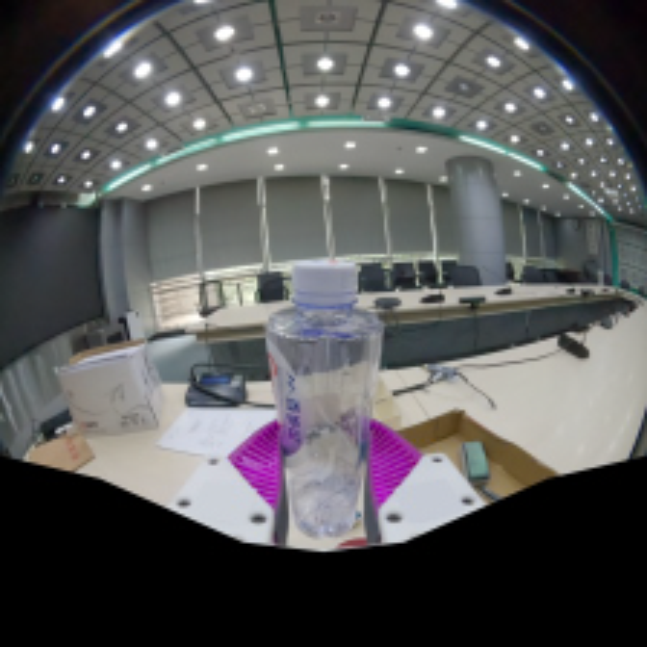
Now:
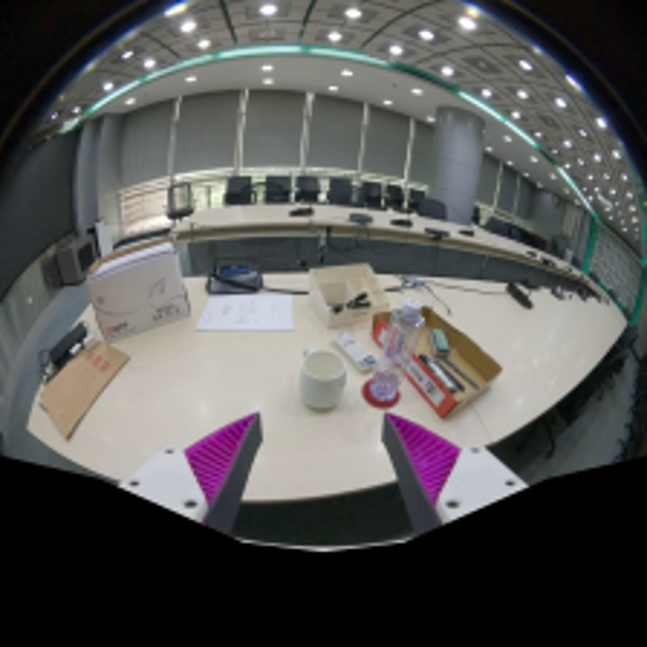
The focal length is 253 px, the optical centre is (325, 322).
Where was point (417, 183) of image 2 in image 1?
[448, 253]
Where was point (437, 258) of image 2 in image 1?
[478, 329]
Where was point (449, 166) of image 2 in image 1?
[472, 224]
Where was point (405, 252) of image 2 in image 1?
[443, 331]
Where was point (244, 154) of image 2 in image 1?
[270, 248]
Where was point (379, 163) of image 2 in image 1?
[407, 240]
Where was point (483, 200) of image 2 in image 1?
[513, 253]
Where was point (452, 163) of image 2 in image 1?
[474, 220]
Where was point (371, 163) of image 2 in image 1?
[398, 242]
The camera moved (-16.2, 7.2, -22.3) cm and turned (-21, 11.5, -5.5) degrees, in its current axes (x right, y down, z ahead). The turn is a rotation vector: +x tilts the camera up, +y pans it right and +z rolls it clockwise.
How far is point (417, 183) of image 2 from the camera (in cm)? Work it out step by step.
In image 1: (448, 253)
Lens distortion: too large to triangulate
Depth ≈ 580.9 cm
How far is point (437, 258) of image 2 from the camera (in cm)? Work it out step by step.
In image 1: (478, 329)
Lens distortion: too large to triangulate
Depth ≈ 245.0 cm
